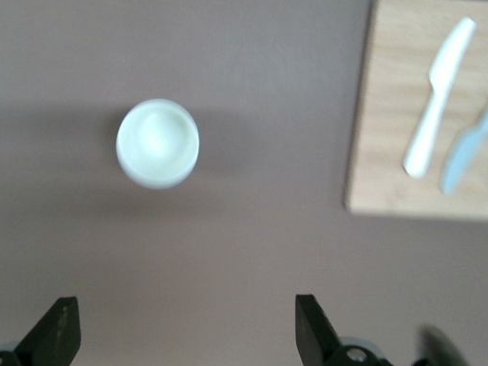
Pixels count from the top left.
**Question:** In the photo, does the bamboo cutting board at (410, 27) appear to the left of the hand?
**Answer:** no

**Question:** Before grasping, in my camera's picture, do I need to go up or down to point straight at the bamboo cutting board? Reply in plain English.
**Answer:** Looks like up.

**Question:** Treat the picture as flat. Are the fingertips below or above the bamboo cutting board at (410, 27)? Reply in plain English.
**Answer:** In the picture, the fingertips are below the bamboo cutting board at (410, 27).

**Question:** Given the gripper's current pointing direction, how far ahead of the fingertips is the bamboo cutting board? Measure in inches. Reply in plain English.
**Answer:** 9.5in in the pointing direction.

